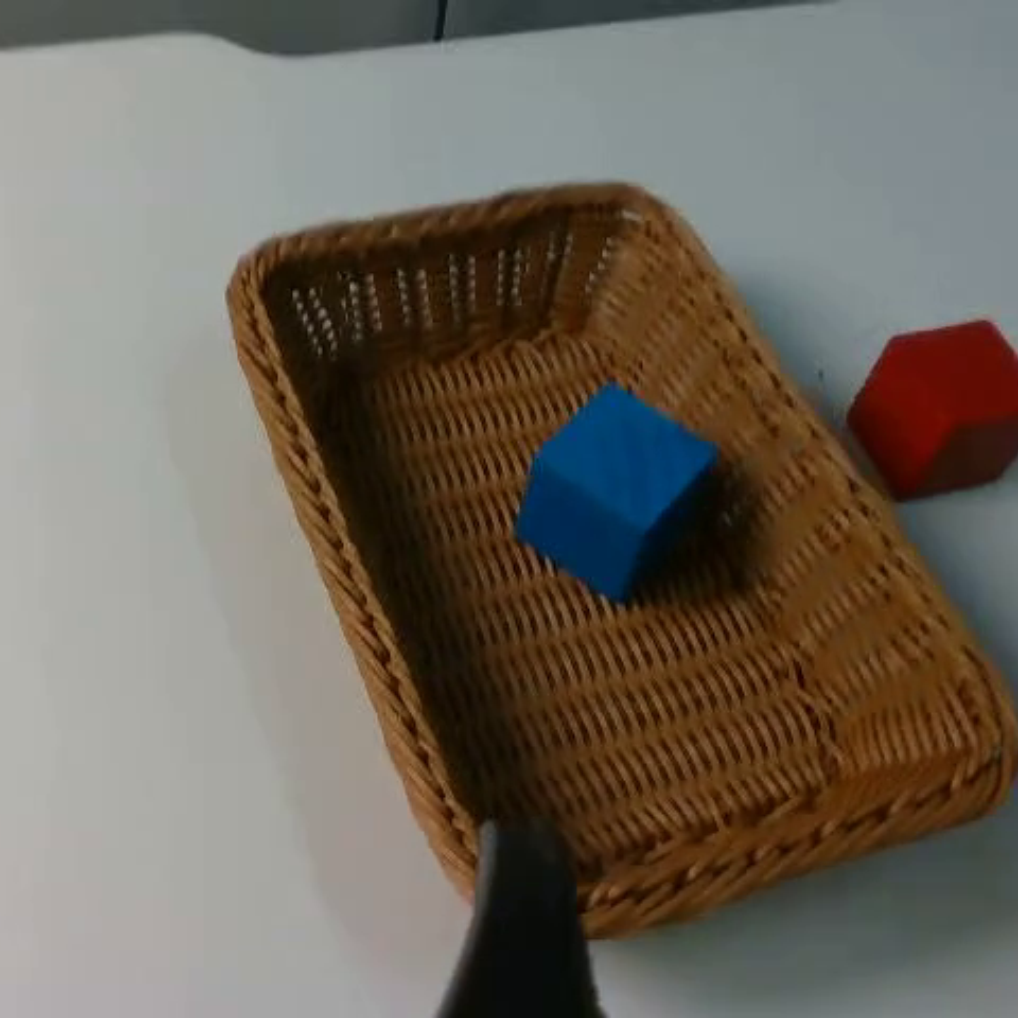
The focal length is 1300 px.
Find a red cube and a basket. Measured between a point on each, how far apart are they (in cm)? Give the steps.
Red cube: at (951, 404), depth ≈ 52.0 cm
Basket: at (790, 709), depth ≈ 48.0 cm
Difference across the image ≈ 13.8 cm
Depth difference = 52.0 - 48.0 = 4.0 cm
Distance = sqrt(difference across the image^2 + depth difference^2) = sqrt(13.8^2 + 4.0^2) = 14.4 cm
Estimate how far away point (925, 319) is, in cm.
61.9
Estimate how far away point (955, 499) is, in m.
0.558
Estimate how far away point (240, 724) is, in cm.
47.1
